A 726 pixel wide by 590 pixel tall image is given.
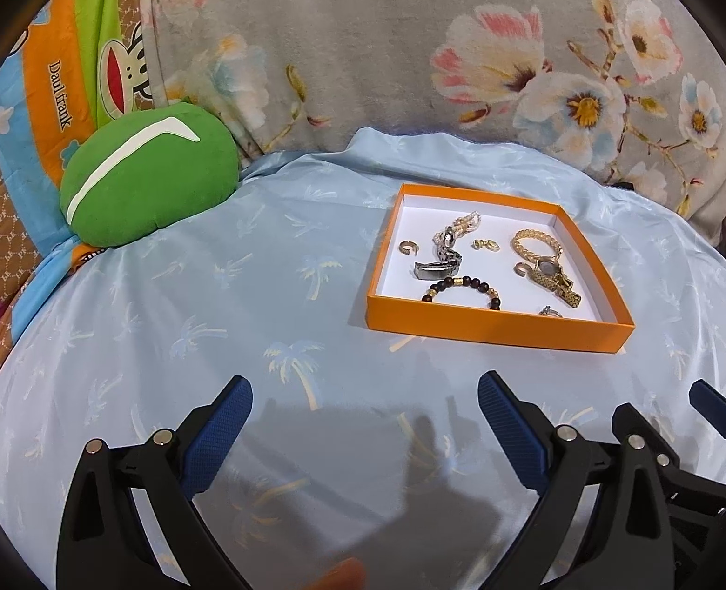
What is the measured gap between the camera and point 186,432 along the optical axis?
2.47 inches

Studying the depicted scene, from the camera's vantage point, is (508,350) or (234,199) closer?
(508,350)

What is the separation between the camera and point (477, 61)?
288mm

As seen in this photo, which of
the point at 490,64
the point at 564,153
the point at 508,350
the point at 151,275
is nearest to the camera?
the point at 508,350

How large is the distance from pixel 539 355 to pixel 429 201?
0.735 feet

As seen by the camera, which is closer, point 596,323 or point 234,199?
point 596,323

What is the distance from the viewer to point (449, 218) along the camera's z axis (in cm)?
31.3

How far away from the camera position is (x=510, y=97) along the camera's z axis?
320 mm

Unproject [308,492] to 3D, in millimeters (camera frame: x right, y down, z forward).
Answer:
(-26, 96, 113)

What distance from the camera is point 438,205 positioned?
0.326m

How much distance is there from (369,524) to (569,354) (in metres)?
0.171

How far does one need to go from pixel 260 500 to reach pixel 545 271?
0.904 feet

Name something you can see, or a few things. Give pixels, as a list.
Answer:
- pearl bead strand (465,222)

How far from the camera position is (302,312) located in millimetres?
210

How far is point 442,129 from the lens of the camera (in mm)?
396

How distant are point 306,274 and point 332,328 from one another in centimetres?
6.9

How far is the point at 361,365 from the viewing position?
173mm

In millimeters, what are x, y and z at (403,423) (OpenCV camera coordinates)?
(22, 69, 142)
